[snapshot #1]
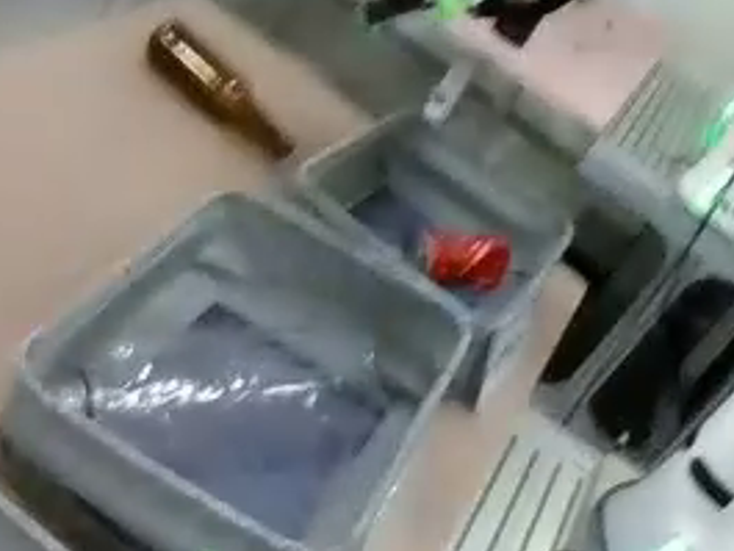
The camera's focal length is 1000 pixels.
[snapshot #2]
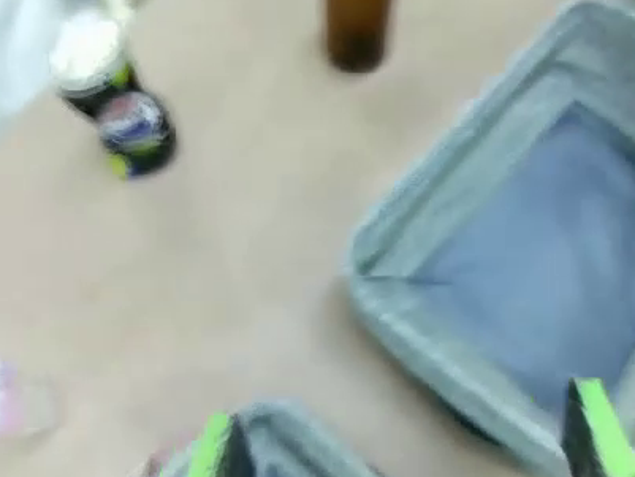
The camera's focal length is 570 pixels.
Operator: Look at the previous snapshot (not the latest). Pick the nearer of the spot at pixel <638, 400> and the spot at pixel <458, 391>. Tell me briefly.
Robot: Looks like the spot at pixel <458, 391>.
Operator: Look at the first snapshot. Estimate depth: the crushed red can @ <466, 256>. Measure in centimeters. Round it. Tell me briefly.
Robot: I'd estimate 95 centimetres.
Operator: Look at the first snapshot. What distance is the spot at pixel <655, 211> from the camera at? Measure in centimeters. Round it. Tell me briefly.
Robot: Maybe 186 centimetres.
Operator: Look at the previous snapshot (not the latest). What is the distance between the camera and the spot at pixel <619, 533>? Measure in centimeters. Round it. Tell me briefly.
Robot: The spot at pixel <619, 533> sits about 97 centimetres away.
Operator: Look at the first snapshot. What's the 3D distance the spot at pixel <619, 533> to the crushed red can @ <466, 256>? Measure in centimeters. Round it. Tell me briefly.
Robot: roughly 32 centimetres
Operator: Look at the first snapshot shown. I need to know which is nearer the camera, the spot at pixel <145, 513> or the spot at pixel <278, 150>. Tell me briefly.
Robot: Going with the spot at pixel <145, 513>.
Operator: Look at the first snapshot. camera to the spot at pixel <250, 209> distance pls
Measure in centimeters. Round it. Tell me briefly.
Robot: 76 centimetres, roughly.
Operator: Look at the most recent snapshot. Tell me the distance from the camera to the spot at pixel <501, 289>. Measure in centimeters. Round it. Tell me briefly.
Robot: Close to 38 centimetres.
